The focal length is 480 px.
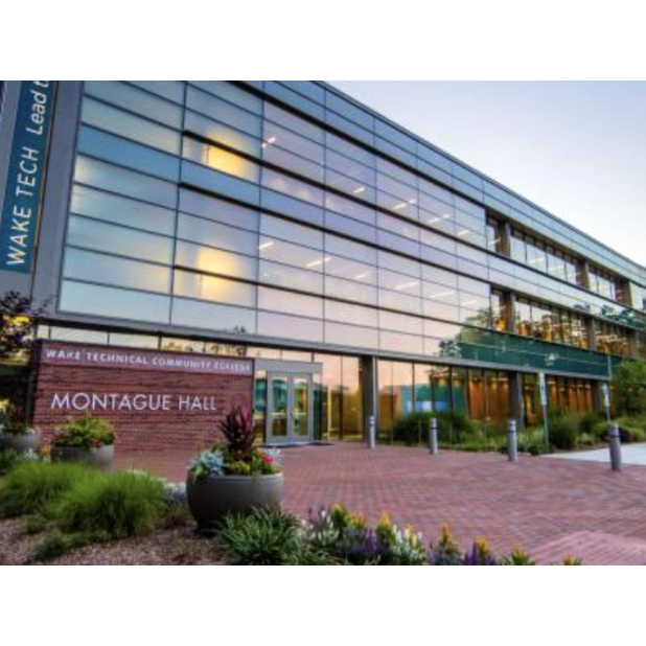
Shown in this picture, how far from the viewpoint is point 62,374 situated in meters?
13.6

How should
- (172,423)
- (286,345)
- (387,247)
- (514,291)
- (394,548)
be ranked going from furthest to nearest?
(514,291) → (387,247) → (286,345) → (172,423) → (394,548)

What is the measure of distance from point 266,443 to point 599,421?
1527 cm

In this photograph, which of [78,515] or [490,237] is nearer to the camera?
[78,515]

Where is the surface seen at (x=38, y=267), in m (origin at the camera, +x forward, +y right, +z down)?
(13.88, -8.24, -1.62)

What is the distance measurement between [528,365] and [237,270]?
21.9 m

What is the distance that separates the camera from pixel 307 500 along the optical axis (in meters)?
7.57

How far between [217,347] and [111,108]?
902cm

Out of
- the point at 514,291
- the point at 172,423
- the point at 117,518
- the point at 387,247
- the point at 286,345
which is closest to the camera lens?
the point at 117,518

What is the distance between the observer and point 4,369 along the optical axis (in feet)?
41.6

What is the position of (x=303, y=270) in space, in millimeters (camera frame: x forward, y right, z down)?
(20734, -836, -2281)

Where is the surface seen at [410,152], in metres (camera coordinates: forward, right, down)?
(27.52, 5.00, -9.80)

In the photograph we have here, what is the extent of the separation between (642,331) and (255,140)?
45256mm

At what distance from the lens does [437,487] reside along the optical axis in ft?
29.1

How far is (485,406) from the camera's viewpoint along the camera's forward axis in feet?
93.8

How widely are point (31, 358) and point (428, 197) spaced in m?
22.1

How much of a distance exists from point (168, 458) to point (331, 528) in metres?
9.94

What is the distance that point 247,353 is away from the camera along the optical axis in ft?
60.3

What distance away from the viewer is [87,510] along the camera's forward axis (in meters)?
5.21

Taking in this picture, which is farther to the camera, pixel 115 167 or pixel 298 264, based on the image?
pixel 298 264

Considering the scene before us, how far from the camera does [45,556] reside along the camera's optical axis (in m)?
4.64

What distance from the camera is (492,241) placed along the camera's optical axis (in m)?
33.0

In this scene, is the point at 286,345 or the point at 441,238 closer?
the point at 286,345
